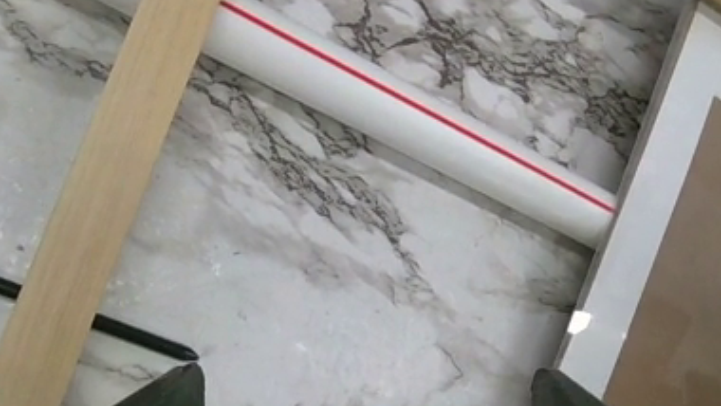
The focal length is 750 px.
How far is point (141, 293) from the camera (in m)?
0.26
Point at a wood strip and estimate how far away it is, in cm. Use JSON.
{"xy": [35, 363], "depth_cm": 21.3}
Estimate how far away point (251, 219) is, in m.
0.27
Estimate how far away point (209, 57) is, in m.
0.26
